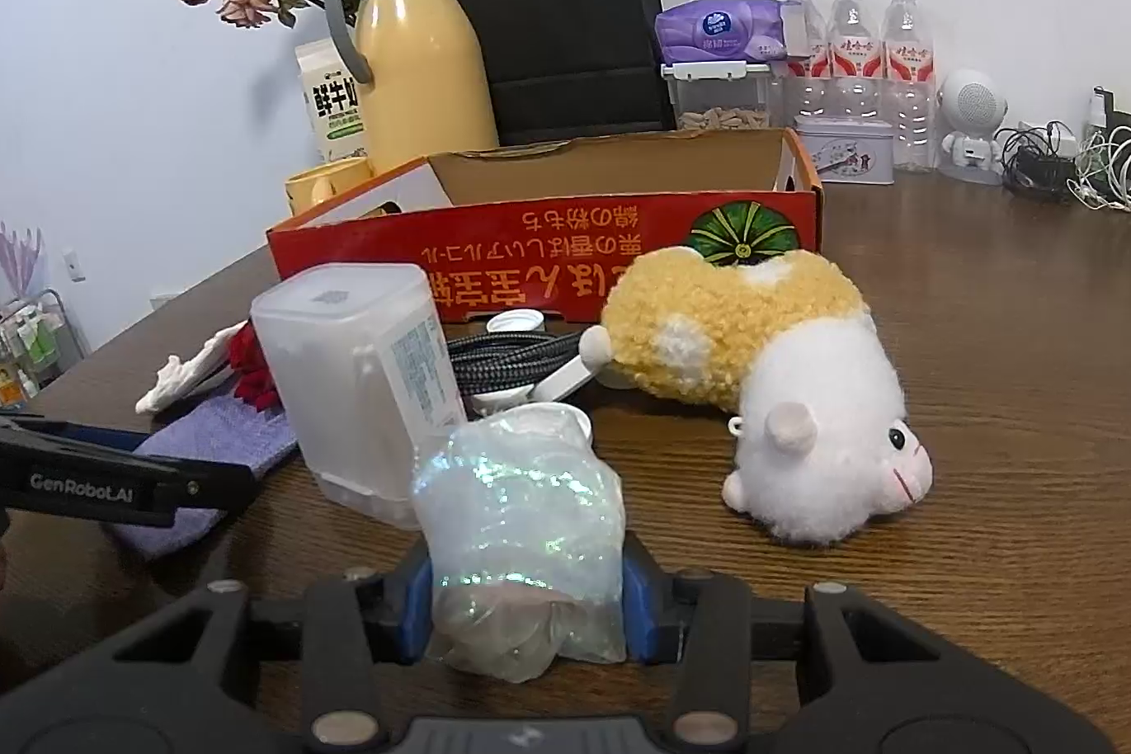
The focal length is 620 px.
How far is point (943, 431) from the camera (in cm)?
19.9
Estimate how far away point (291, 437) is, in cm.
26.3
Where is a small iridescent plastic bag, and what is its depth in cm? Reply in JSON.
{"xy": [519, 509], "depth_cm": 12.5}
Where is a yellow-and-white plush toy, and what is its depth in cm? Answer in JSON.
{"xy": [775, 341], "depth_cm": 18.7}
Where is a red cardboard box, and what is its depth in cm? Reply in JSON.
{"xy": [542, 226], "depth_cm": 29.8}
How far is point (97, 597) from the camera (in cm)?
19.4
